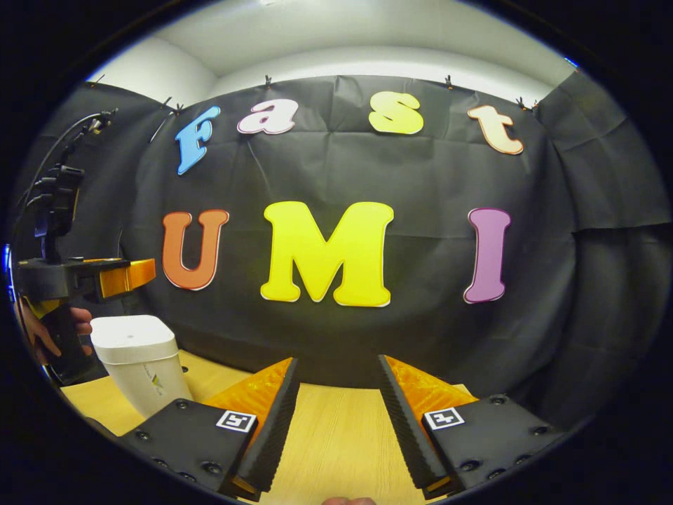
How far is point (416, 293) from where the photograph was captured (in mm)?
519

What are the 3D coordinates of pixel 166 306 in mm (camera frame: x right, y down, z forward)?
(-604, 209, 600)

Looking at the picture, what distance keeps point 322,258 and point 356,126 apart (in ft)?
1.475

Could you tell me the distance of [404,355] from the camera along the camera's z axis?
1.778 feet

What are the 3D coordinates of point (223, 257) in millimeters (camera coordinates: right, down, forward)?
(-324, 15, 583)

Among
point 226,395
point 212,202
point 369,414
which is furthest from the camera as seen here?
point 212,202

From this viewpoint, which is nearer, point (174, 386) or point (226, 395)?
point (226, 395)

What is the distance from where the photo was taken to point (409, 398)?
0.083 meters

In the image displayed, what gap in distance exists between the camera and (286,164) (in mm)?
568

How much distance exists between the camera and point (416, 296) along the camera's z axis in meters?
0.519

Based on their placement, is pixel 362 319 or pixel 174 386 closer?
pixel 174 386

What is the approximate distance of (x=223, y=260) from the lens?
583mm

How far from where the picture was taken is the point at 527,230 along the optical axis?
0.478 meters

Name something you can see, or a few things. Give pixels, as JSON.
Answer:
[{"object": "bare wooden tabletop", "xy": [337, 449]}, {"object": "lid", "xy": [127, 330]}]

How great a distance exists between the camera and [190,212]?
0.596 metres

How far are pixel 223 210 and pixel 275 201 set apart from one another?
0.557 feet

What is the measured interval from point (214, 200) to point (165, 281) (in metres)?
0.363

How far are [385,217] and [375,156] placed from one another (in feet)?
0.657
